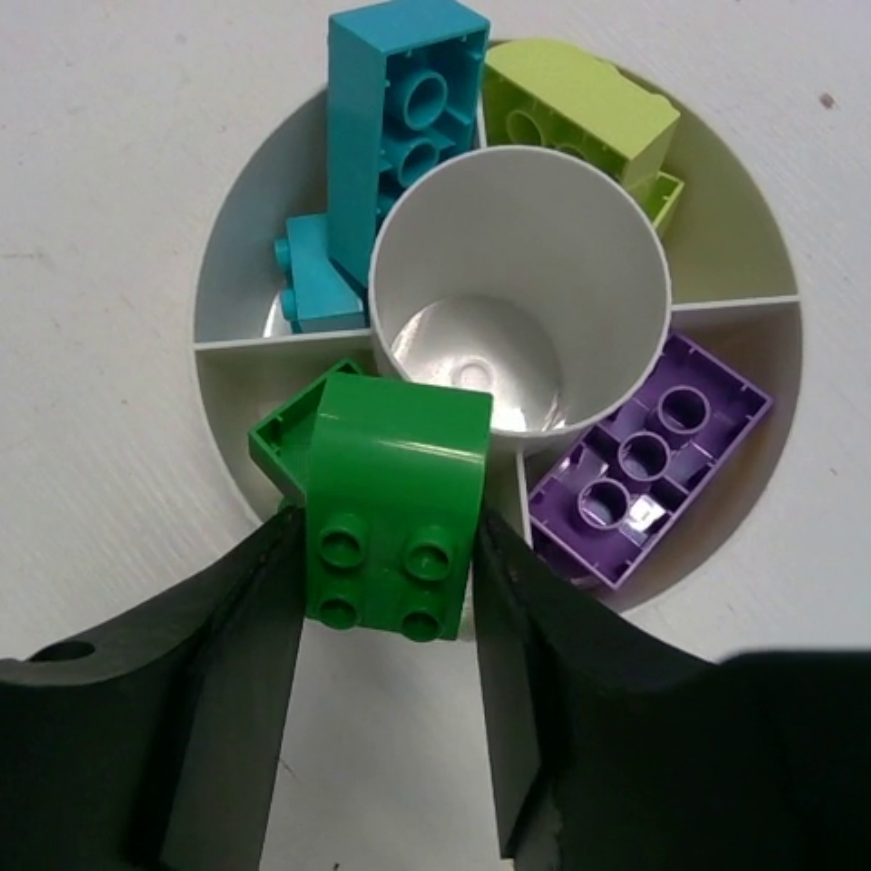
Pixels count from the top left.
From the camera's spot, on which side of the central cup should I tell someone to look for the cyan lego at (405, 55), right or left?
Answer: left
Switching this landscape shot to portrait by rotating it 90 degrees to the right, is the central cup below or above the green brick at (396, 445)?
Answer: below
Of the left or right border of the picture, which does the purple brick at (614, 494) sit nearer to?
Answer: right
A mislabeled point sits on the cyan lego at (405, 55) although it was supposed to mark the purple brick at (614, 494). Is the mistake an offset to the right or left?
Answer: left
